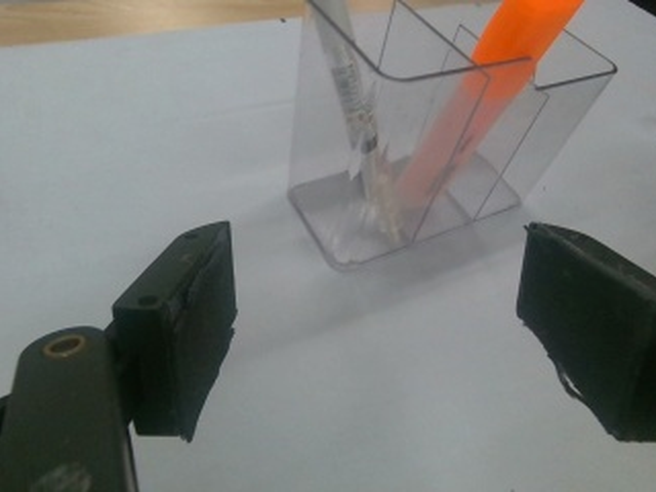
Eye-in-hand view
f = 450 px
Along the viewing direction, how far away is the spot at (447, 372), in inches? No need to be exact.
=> approximately 7 in
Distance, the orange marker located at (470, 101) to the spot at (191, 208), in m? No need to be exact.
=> approximately 0.14 m
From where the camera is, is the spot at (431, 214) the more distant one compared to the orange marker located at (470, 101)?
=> yes
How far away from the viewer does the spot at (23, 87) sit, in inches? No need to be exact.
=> approximately 10 in
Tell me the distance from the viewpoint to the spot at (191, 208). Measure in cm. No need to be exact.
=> approximately 22 cm
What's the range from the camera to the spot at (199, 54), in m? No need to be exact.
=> approximately 0.31 m
